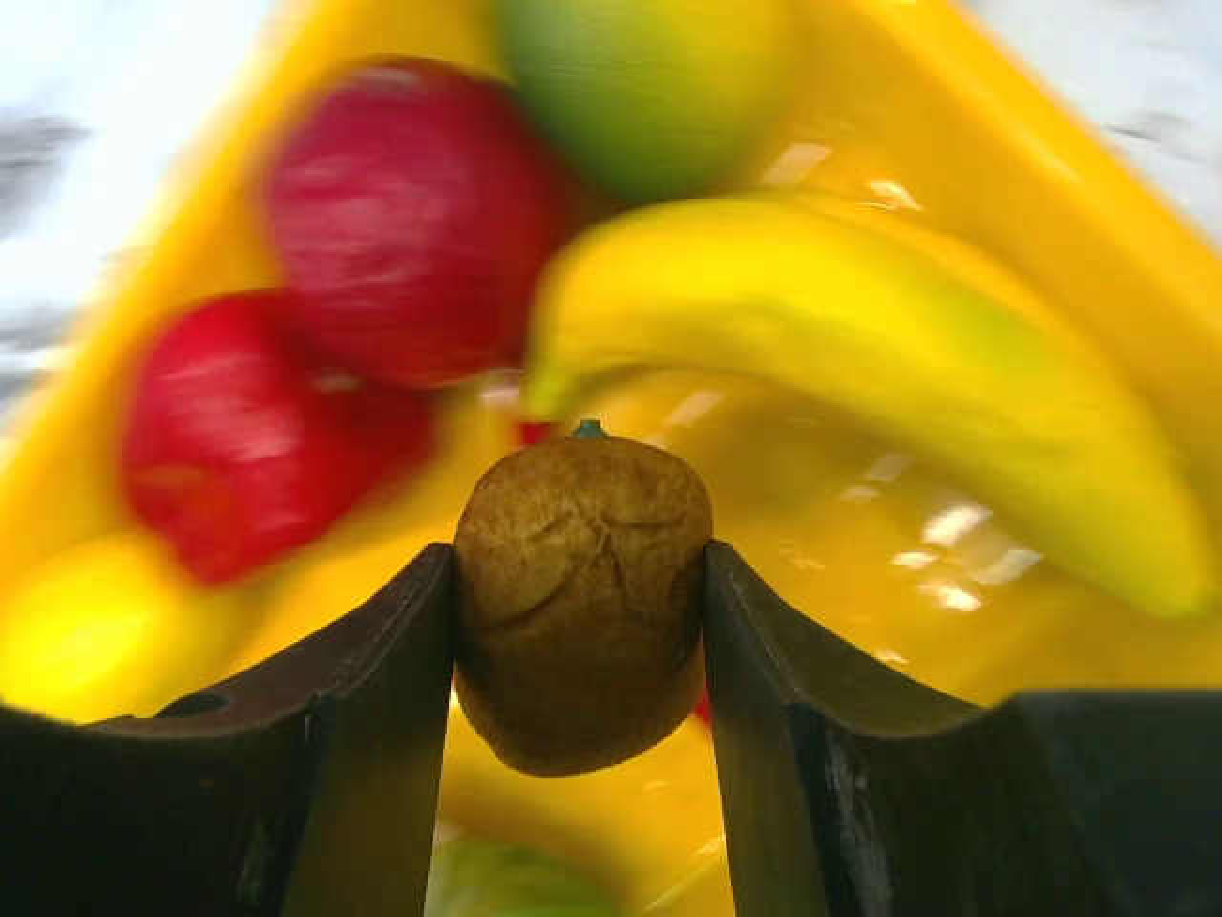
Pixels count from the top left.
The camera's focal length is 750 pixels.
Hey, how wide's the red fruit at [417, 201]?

Just about 5.9 cm.

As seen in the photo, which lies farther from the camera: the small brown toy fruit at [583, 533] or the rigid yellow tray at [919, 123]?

The rigid yellow tray is deeper.

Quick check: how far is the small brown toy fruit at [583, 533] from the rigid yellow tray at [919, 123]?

Just about 11.2 cm.

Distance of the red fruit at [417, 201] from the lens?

I'd say 15.1 cm.

